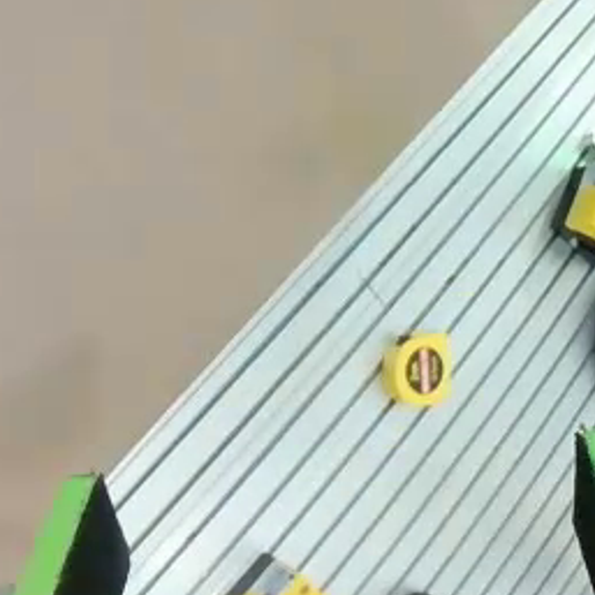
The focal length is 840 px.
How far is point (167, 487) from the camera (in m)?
0.59
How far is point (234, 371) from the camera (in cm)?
62.8
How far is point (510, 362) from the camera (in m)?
0.78
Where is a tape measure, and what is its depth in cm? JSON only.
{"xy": [415, 366], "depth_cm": 69.8}
